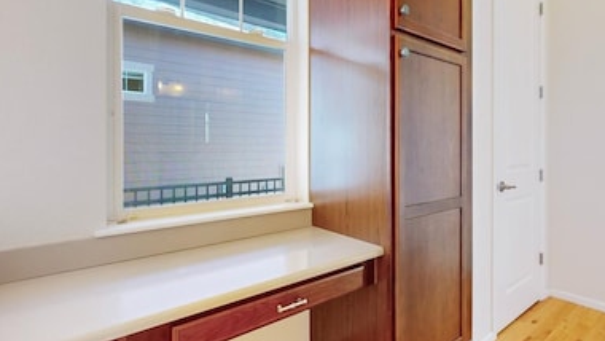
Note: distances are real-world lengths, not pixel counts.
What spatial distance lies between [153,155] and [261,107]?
543 millimetres

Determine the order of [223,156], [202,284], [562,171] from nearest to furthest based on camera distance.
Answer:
1. [202,284]
2. [223,156]
3. [562,171]

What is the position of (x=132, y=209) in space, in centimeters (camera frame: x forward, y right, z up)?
(160, -65, -15)

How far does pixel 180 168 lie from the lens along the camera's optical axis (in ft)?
5.59

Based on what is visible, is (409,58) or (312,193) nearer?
(409,58)

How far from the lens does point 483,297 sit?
1956 millimetres

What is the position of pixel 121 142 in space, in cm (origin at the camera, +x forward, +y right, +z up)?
(156, -68, 12)

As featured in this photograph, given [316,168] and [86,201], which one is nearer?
[86,201]

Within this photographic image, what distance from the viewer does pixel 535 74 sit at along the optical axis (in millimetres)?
2293

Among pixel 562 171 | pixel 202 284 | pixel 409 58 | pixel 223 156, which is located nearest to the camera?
pixel 202 284

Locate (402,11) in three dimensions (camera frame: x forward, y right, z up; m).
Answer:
(1.46, 0.44, 0.69)

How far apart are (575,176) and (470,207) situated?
116cm

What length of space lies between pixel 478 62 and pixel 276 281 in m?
1.53

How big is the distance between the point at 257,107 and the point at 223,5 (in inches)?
19.7

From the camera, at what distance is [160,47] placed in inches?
64.0

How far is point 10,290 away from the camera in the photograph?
128cm

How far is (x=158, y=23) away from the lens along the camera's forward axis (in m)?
1.59

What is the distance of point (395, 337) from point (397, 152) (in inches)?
31.4

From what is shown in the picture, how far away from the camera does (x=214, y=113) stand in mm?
1771

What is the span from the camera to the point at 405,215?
155cm

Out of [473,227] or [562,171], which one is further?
[562,171]

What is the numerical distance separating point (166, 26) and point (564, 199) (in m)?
2.73

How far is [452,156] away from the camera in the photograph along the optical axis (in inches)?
68.4
